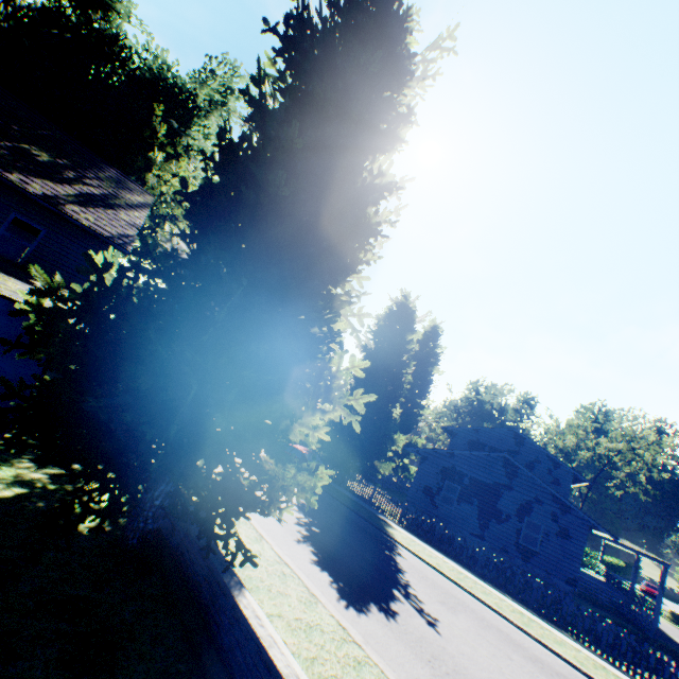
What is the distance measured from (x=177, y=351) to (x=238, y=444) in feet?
7.73

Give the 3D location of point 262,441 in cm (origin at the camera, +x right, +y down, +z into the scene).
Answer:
(-121, 161, 534)

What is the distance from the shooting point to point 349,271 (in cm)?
825

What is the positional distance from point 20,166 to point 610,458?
68078 millimetres

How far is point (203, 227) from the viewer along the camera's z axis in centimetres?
685

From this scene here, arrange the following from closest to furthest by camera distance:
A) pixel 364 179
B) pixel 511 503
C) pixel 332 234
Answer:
1. pixel 364 179
2. pixel 332 234
3. pixel 511 503

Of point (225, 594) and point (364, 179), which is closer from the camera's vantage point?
point (225, 594)

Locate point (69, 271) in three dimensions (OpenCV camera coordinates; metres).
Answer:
(-10.62, -2.69, 13.35)

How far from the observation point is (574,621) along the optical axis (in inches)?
541

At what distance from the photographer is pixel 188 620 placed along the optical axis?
556 cm

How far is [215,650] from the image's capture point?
16.8 ft

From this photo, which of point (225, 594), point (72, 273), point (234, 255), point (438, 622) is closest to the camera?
point (225, 594)

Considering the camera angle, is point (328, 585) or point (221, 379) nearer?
point (221, 379)

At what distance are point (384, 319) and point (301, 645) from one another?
74.7 ft

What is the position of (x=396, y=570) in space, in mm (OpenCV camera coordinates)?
(2078, 8448, 12430)

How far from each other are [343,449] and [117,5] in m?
35.0

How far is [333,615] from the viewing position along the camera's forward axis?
746 cm

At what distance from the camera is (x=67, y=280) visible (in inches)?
525

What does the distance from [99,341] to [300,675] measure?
548 cm

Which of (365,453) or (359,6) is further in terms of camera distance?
(365,453)

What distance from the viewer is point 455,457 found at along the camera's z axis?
23859mm

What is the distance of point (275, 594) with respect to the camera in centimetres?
729

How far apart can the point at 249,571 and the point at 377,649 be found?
316 cm
